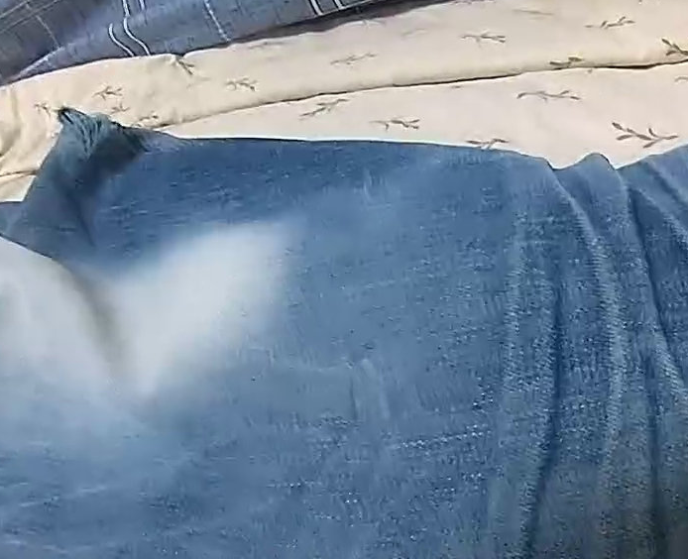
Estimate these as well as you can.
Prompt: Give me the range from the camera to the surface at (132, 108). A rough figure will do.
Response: About 16 inches

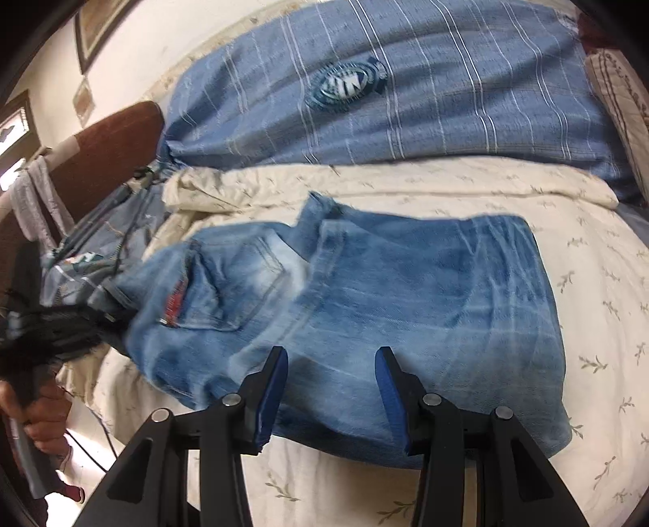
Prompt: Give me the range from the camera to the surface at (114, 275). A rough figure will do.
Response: About 13 inches

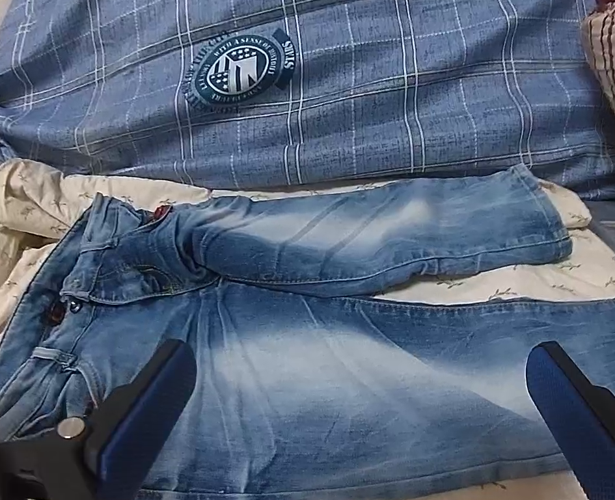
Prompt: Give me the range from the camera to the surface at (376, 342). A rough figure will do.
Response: About 11 inches

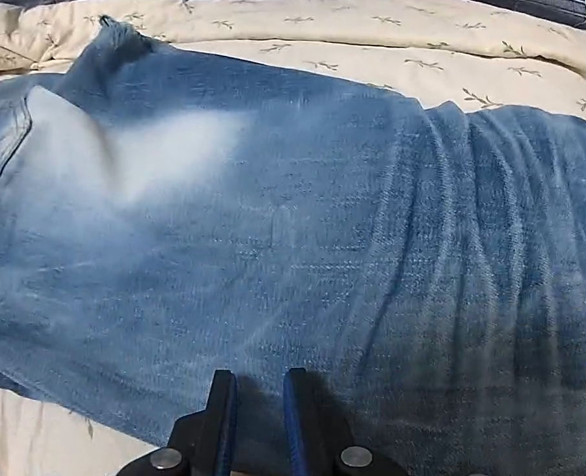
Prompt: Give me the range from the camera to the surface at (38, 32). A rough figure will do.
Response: About 15 inches

